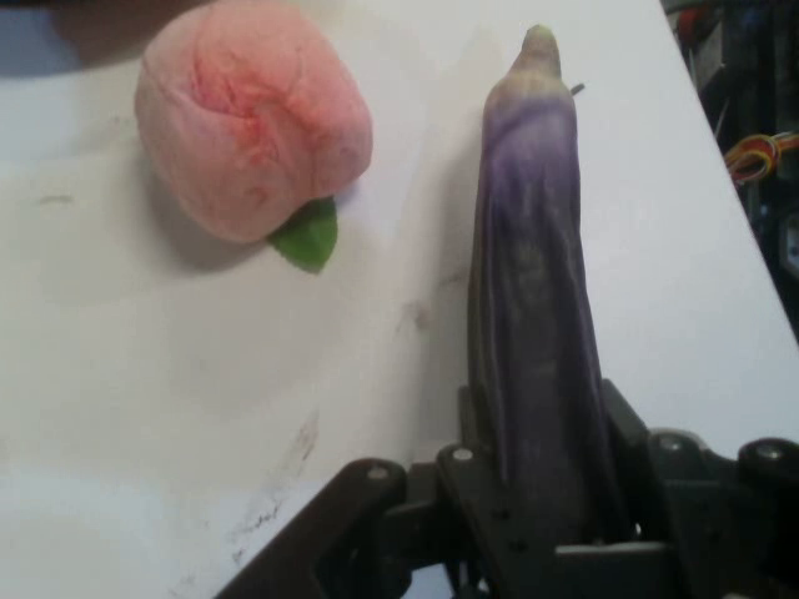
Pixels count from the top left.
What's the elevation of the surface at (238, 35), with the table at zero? 6.7 centimetres
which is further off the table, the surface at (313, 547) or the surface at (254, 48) The surface at (313, 547)
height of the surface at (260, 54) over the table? 6.6 centimetres
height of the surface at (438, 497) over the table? 11.1 centimetres
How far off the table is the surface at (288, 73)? 6.3 centimetres
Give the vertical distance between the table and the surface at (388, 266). 0.0 centimetres
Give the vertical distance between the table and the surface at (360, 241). 0.0 centimetres
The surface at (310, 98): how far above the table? 5.9 centimetres
